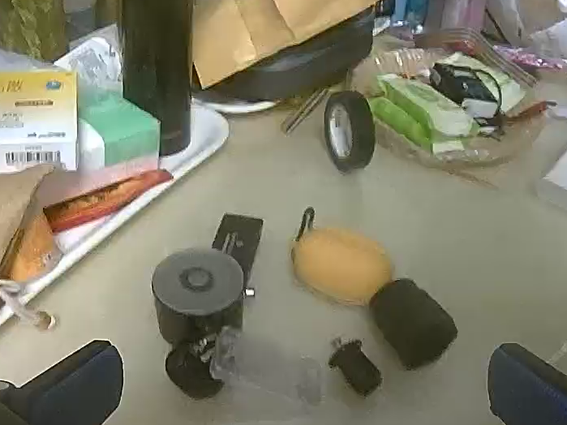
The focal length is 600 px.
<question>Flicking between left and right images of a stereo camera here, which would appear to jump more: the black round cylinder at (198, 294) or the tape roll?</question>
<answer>The black round cylinder</answer>
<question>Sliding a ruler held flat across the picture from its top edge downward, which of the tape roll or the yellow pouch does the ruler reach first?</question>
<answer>The tape roll</answer>
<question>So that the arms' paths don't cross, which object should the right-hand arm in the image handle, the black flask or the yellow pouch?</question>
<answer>The yellow pouch</answer>
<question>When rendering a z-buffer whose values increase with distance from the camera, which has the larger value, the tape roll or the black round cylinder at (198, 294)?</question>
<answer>The tape roll</answer>
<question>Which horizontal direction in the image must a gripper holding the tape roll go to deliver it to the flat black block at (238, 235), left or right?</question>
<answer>Left</answer>
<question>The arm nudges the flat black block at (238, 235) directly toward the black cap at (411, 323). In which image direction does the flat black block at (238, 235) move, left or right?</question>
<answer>Right</answer>
